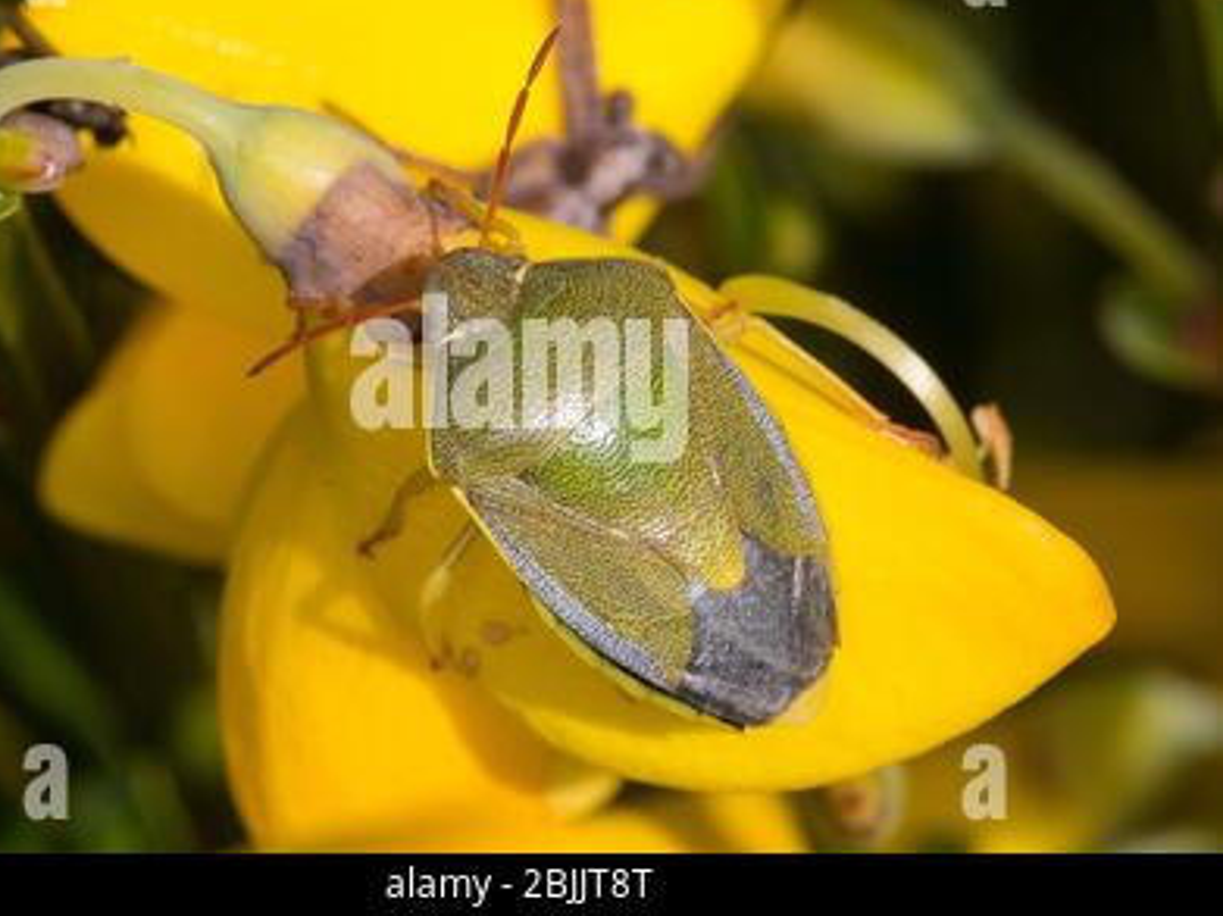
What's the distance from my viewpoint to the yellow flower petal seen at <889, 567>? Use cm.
11.1

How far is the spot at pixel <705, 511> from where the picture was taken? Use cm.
11.1

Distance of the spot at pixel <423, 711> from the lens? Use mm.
117

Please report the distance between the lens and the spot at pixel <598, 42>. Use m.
0.121

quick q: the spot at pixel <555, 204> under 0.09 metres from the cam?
No.

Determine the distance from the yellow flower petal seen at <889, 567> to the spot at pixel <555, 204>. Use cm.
1.4

